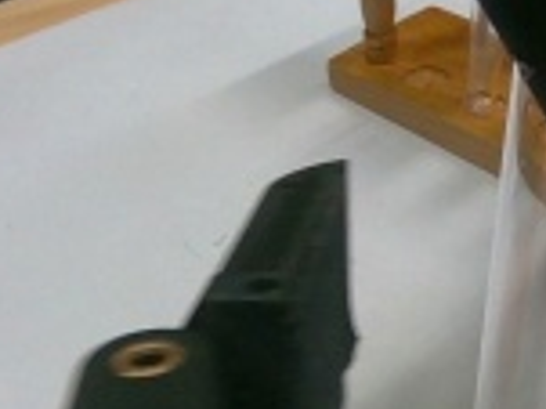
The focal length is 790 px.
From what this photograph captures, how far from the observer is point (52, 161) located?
343 mm

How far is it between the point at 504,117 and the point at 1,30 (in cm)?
31.5

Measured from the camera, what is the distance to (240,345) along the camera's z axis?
0.255 feet

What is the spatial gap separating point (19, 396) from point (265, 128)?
0.143m

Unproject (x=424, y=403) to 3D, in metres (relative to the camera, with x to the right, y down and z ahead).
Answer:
(0.044, 0.057, 0.221)

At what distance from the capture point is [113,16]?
43.9cm

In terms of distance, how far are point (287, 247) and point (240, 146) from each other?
0.247m

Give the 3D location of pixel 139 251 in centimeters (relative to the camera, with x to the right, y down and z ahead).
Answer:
(-4.5, 1.7, 29.2)

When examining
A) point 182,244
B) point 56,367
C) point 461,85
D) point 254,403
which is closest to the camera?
point 254,403

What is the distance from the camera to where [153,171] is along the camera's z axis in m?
0.327

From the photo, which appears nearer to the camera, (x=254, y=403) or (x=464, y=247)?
(x=254, y=403)

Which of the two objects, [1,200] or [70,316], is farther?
[1,200]

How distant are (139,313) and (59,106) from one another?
0.464 ft

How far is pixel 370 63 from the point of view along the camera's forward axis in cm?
33.5

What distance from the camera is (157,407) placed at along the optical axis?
2.64 inches

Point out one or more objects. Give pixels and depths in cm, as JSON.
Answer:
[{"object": "blue-capped tube", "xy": [540, 309], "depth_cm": 10.4}]

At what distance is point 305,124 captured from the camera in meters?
0.336

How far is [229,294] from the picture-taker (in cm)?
7.8
